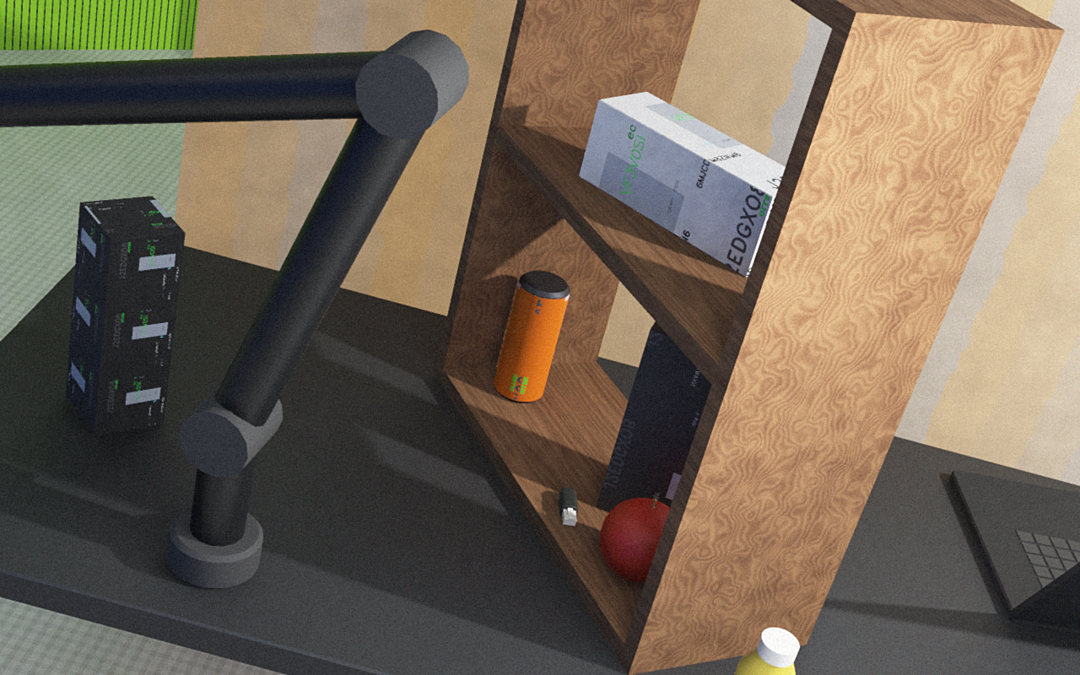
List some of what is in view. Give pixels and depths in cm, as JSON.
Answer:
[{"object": "box", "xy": [683, 175], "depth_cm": 123.8}]

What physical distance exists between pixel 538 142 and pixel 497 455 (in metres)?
0.307

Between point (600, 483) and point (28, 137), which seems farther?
point (28, 137)

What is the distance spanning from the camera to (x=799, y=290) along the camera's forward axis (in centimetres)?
104.3

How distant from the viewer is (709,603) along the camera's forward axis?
120.3cm

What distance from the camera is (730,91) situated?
1759mm

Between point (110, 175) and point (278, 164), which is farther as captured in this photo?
point (110, 175)

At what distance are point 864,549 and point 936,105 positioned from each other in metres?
0.583

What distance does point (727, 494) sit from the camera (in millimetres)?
1135

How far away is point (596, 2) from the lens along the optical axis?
1357 mm

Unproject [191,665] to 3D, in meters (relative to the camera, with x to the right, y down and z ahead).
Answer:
(-0.520, 0.490, 2.157)

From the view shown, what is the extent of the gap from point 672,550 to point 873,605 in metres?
0.320

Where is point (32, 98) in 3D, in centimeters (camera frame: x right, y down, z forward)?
(-36.4, -17.1, 103.4)

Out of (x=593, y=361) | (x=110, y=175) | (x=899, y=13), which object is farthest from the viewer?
(x=110, y=175)

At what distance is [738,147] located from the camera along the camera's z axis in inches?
49.60

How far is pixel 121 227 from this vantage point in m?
1.243

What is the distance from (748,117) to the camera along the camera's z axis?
69.73 inches

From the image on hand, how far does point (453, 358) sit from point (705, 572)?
44.6 centimetres
